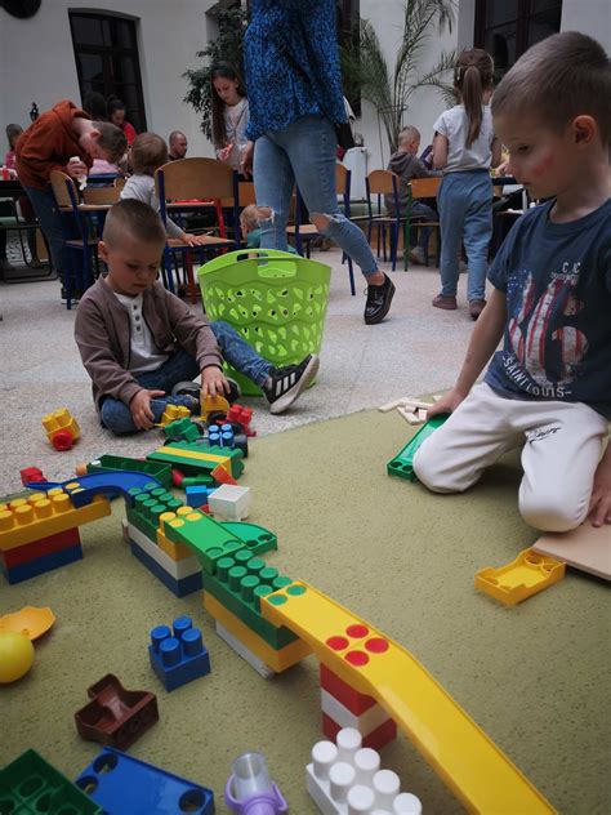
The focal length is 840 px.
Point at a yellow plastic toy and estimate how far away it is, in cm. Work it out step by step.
Location: (520, 577)
Opposite edges: (476, 587), (565, 565)
Apparent span = √((565 - 476)² + (587 - 565)²) = 92 px
True span ≈ 11.5 cm
Depth = focal length × true span / apparent span = 840 × 11.5 / 92 = 105.0 cm
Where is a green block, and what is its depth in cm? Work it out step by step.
Location: (199, 461)
Opposite edges: (150, 453), (241, 462)
Apparent span = √((241 - 150)² + (462 - 453)²) = 91 px
True span ≈ 14.9 cm
Depth = focal length × true span / apparent span = 840 × 14.9 / 91 = 137.5 cm
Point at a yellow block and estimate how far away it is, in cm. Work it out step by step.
Location: (254, 638)
Opposite edges: (204, 605), (295, 663)
Apparent span = √((295 - 204)² + (663 - 605)²) = 108 px
True span ≈ 11.8 cm
Depth = focal length × true span / apparent span = 840 × 11.8 / 108 = 91.8 cm
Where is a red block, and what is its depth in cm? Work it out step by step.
Location: (369, 739)
Opposite edges: (322, 727), (396, 736)
Apparent span = √((396 - 322)² + (736 - 727)²) = 75 px
True span ≈ 7.3 cm
Depth = focal length × true span / apparent span = 840 × 7.3 / 75 = 81.8 cm
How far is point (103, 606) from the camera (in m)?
1.051
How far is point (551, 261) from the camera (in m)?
1.230
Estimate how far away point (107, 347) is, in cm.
163.2
